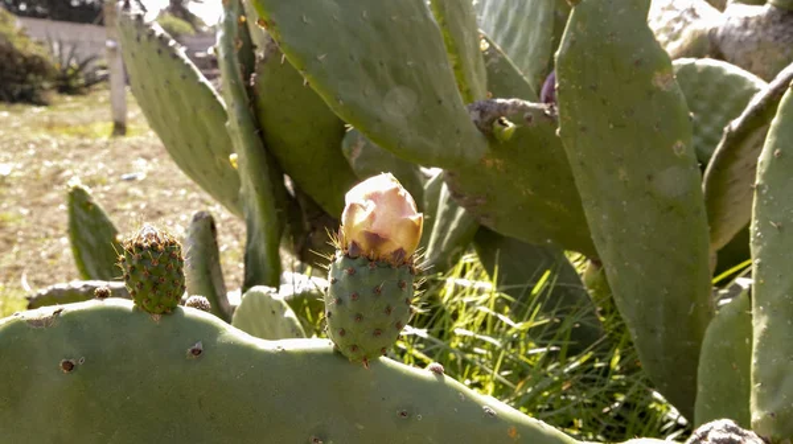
how long the fruit with spines near (373, 268) in real life ~9.4 centimetres
Would a 9.2 centimetres slot accommodate the cactus flower bud near (381, 221) widthwise? True or false? true
how wide is the fruit with spines near (373, 268), more than 9.2 centimetres? True or false? false
